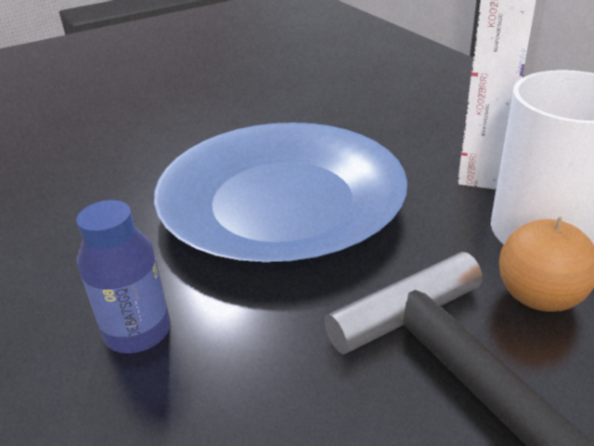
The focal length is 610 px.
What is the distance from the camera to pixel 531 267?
37.5 centimetres

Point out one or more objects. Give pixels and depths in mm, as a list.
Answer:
- hammer (453, 347): 353 mm
- bottle (122, 278): 359 mm
- mug (571, 150): 389 mm
- plate (280, 191): 529 mm

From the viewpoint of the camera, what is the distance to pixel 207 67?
0.77 meters

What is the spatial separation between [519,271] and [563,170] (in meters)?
0.08

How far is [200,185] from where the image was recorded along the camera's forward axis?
0.53m

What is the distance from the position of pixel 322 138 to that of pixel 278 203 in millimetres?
97

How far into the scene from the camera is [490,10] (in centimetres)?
43.9

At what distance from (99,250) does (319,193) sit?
0.718 ft

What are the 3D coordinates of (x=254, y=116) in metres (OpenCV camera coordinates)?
(-0.045, -0.114, 0.656)

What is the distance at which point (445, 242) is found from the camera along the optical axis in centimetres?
46.7

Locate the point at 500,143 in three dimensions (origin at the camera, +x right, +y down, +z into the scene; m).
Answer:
(0.167, -0.065, 0.496)

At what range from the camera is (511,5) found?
0.43 meters

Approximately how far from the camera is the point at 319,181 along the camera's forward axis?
539 millimetres

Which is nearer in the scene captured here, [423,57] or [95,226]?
[95,226]

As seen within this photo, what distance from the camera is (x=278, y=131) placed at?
0.59m

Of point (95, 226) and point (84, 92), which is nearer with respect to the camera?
point (95, 226)

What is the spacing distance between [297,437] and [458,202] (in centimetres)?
25.8

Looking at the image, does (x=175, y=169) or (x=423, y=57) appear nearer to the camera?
(x=175, y=169)
